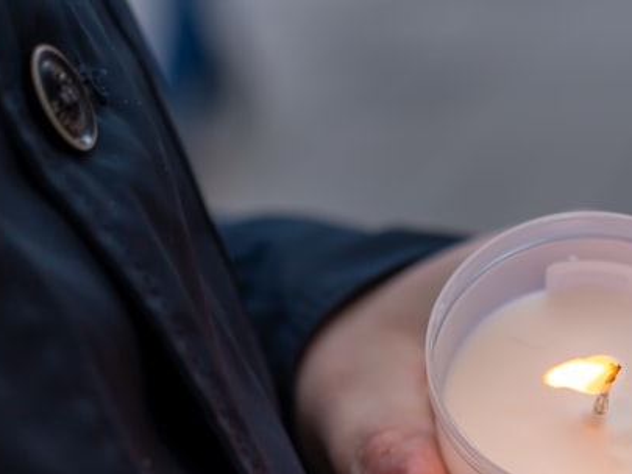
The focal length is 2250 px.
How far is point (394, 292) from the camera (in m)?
0.477
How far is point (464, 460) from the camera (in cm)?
41.6
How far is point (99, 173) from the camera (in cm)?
37.1
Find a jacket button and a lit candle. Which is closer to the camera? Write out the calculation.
Jacket button: at (63, 99), depth ~ 36.7 cm
Lit candle: at (582, 368), depth ~ 43.0 cm
Comparison: 36.7 < 43.0
Answer: jacket button
